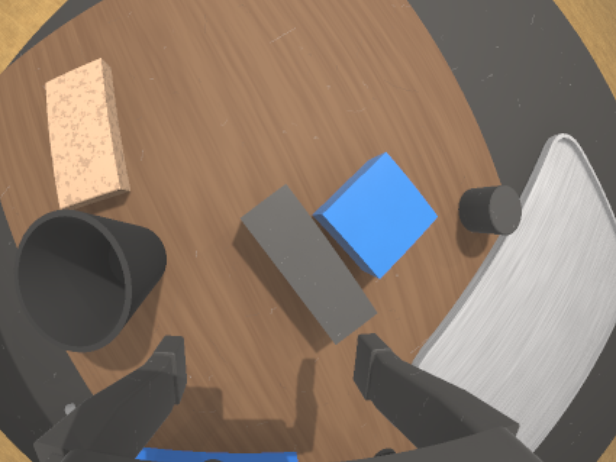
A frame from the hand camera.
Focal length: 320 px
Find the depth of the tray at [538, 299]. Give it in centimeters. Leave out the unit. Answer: 26
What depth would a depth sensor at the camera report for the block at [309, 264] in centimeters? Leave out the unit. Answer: 19
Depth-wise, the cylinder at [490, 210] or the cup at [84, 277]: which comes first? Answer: cup
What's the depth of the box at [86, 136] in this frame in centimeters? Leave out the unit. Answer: 17
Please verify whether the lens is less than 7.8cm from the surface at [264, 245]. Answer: No.
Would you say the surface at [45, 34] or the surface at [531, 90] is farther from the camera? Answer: surface at [531, 90]
